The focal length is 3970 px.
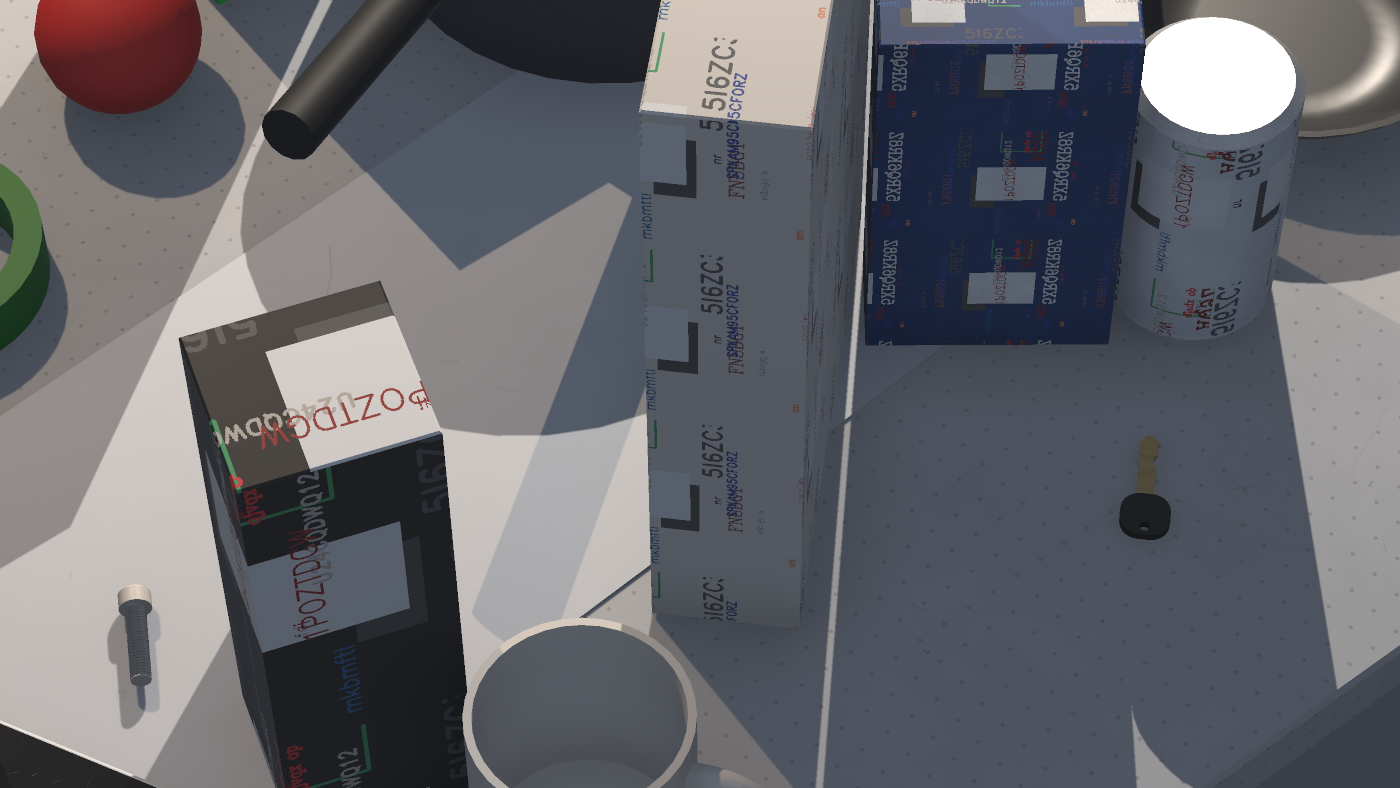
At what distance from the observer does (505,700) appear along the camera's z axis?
137.8cm

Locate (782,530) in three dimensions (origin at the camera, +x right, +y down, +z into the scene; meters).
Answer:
(0.030, 0.049, 1.418)

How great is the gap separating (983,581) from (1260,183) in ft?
0.59

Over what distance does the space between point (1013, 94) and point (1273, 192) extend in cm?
12.2

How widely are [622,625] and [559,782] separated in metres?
0.09

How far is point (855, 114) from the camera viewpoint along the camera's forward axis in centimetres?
146.9

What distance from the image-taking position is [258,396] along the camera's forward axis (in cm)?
126.6

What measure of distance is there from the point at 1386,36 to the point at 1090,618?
318 mm

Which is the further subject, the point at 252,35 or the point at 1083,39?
the point at 252,35

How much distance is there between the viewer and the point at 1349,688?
1.46m

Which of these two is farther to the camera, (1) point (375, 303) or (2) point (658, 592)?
(2) point (658, 592)

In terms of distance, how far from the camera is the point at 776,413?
1.36 m

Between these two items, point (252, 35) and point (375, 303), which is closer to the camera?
point (375, 303)

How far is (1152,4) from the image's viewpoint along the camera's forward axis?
164.7cm

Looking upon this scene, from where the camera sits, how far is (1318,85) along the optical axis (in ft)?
5.33

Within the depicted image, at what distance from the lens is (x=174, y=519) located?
1500 mm

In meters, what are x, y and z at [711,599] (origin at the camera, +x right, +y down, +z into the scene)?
(0.004, 0.076, 1.460)
